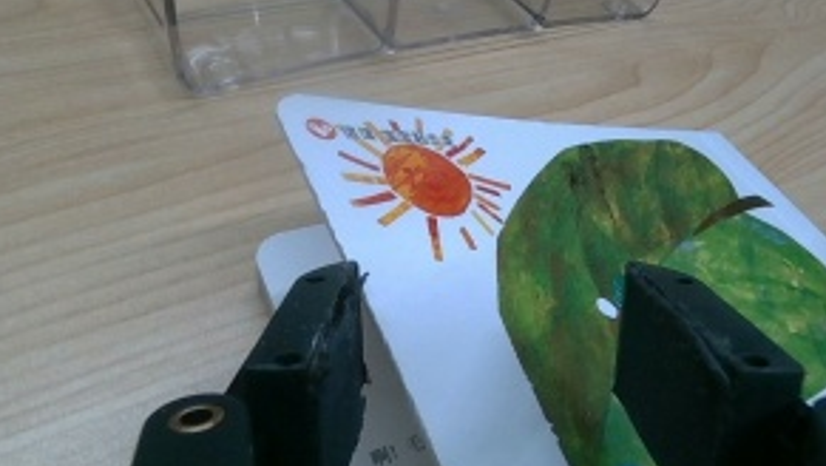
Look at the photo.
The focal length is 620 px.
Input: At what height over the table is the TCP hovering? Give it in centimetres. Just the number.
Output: 5.2
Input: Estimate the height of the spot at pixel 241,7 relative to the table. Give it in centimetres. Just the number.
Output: 0.0
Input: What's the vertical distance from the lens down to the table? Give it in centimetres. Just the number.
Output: 14.2
